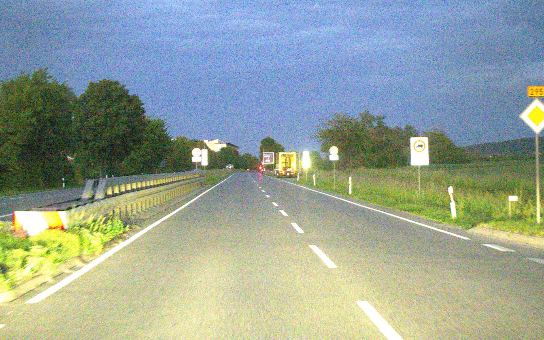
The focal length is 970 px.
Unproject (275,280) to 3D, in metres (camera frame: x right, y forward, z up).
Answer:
(0.07, 12.53, -1.46)

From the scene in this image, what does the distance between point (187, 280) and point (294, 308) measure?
260cm

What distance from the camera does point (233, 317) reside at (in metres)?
9.40

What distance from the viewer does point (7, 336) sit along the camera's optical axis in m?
8.21

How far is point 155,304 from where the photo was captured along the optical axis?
10193 millimetres

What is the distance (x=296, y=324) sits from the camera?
29.8 feet

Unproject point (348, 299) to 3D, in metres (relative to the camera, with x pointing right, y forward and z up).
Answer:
(0.88, 10.91, -1.49)

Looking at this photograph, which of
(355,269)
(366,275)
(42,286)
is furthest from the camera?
(355,269)

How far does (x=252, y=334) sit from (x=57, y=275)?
448cm

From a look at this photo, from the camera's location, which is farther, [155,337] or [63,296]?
[63,296]

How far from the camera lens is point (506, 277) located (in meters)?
13.3

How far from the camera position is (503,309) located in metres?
10.4

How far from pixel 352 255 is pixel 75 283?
5.62 metres

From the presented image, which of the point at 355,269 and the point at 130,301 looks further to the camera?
the point at 355,269

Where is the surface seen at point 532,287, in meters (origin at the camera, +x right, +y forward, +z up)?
(3.35, 12.42, -1.53)

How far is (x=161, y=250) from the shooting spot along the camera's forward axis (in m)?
16.7

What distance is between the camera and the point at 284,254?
16.3 metres

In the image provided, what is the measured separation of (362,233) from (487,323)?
1239cm

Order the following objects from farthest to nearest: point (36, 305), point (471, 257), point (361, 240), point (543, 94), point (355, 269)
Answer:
point (543, 94) > point (361, 240) > point (471, 257) > point (355, 269) > point (36, 305)

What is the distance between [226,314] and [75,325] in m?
1.54

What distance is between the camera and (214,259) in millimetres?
15215

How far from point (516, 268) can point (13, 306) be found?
7.88 metres

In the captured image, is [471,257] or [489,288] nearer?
[489,288]
